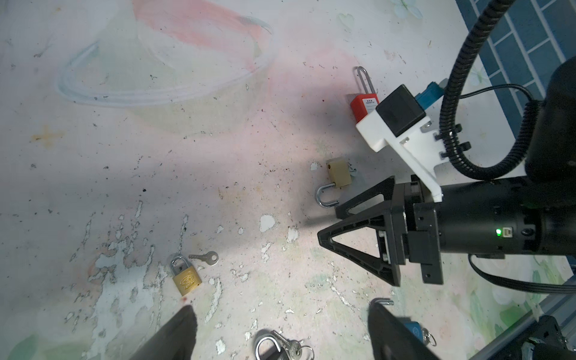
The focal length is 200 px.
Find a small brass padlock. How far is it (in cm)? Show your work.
Location: (187, 279)
Opposite edges: (174, 257), (192, 289)
Size in pixels = sqrt((192 - 174)^2 + (289 - 257)^2) = 37 px
True size: about 3.6 cm
Distance from the camera = focal length * true size / size in pixels = 200 * 3.6 / 37 = 19.5 cm
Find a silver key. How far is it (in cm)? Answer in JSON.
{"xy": [208, 258], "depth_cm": 21.7}
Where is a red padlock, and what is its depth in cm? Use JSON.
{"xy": [364, 103], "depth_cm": 31.1}
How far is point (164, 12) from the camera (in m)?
0.265
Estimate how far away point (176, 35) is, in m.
0.263
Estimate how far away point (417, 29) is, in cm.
43.7
